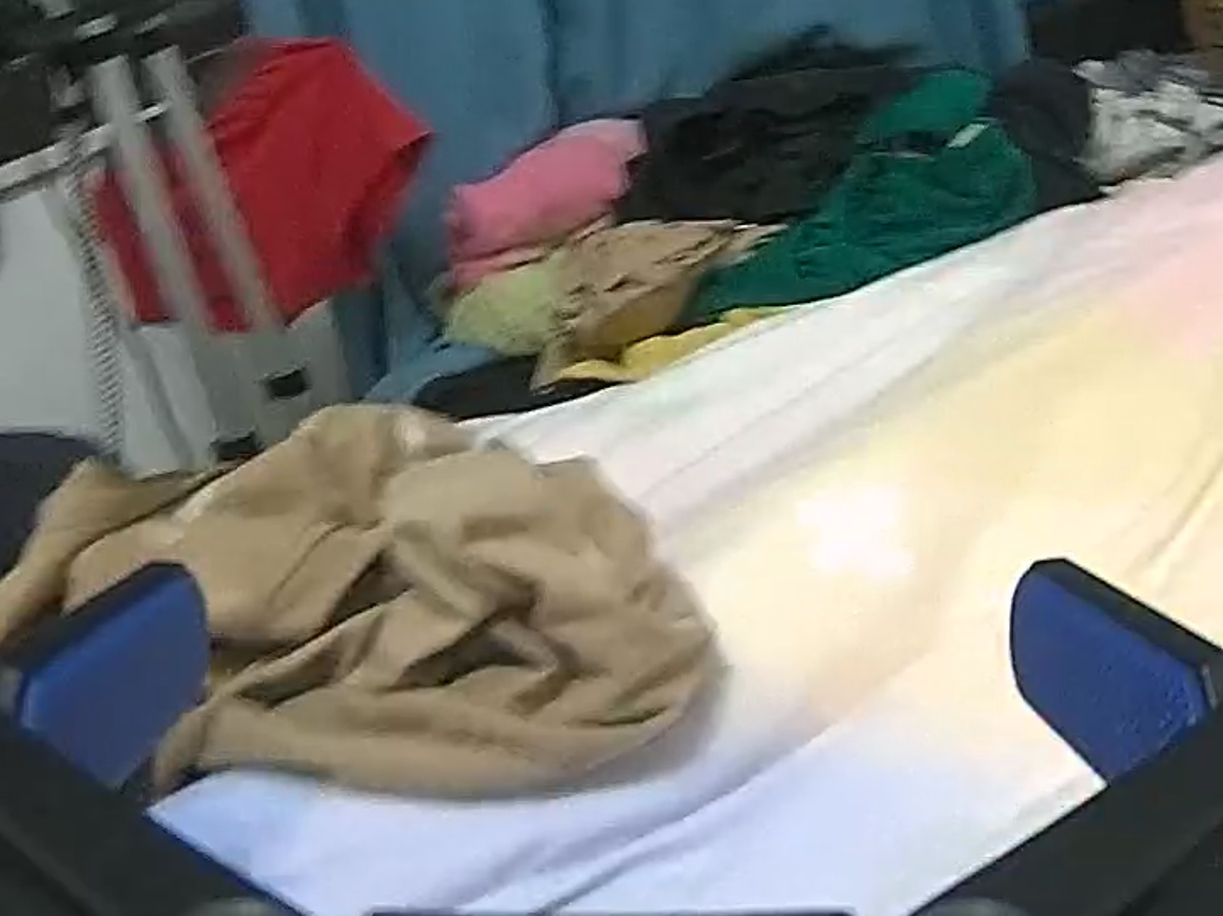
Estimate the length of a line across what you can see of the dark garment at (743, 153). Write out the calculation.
Real span ~ 40.2 cm
Edge pixels: (615, 213), (915, 74)
Span in the image = sqrt((915 - 615)**2 + (213 - 74)**2) = 331 px
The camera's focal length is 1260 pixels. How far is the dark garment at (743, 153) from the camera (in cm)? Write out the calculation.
Distance from the camera = focal length * real span / span in the image = 1260 * 40.2 / 331 = 153.0 cm
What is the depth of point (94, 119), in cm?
116.8
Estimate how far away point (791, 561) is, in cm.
42.1
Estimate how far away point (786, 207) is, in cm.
135.4
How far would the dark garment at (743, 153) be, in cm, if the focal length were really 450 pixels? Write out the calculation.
Distance from the camera = focal length * real span / span in the image = 450 * 40.2 / 331 = 54.7 cm
